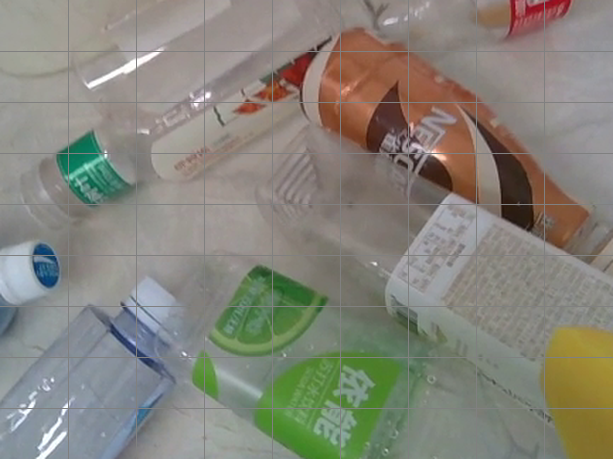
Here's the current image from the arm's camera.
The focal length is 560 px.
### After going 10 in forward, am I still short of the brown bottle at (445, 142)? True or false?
False.

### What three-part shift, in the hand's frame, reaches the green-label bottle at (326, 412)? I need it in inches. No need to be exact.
Right by 1 in, down by 4 in, forward by 3 in.

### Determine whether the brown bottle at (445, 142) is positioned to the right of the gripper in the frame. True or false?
True.

